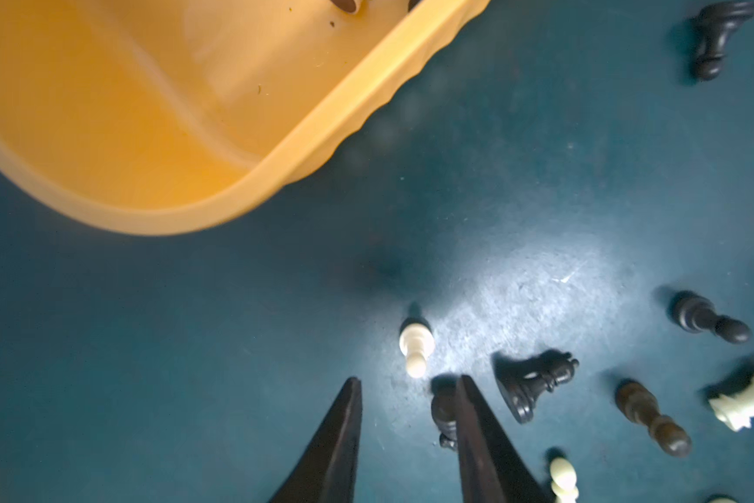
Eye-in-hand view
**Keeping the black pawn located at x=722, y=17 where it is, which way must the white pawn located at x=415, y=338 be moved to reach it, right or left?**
right

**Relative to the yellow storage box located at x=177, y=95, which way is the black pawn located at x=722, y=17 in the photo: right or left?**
right

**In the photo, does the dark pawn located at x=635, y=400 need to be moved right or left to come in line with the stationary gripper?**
left

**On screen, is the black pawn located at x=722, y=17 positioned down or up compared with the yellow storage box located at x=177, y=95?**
up

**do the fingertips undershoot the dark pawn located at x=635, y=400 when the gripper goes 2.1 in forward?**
no

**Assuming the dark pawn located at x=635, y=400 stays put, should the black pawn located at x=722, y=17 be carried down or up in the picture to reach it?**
down

